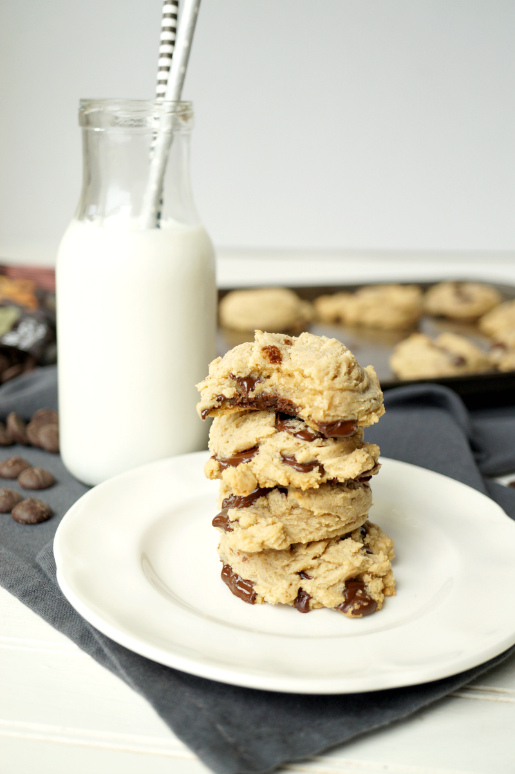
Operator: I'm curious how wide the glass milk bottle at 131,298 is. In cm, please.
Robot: roughly 6.2 cm
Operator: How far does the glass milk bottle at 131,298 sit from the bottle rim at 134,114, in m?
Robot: I get 0.069 m.
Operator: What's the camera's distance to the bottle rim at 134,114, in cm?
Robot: Roughly 40.3 cm from the viewpoint.
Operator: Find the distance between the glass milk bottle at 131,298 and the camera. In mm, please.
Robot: Close to 413 mm.
